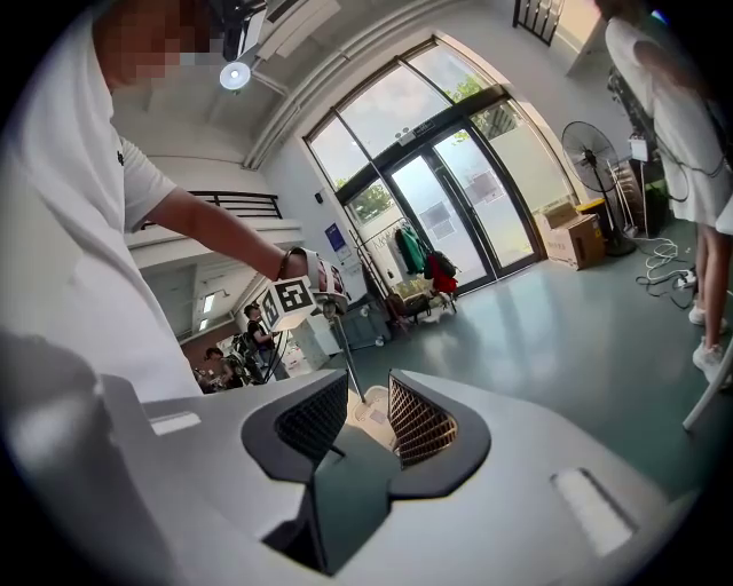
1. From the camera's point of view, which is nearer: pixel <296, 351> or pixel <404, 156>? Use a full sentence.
Comparing how far pixel <296, 351> and pixel <404, 156> are from the camera, the nearer is pixel <404, 156>.
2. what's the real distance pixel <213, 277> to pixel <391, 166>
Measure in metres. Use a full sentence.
The straight-line distance between pixel <213, 277> and pixel <391, 166> is 3.48 metres.
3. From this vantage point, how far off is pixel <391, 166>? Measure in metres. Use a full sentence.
Along the camera's viewing axis, pixel <391, 166> is 2.23 metres out.
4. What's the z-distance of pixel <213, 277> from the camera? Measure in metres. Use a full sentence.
Pixel <213, 277> is at a depth of 2.46 metres.
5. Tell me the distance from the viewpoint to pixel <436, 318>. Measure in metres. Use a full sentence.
The range from the camera to pixel <436, 318> is 2.12 metres.
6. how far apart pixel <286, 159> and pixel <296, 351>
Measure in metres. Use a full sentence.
Pixel <286, 159> and pixel <296, 351> sit about 3.94 metres from each other.
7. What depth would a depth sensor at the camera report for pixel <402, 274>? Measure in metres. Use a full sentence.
From the viewpoint of this photo, pixel <402, 274> is 2.20 metres away.
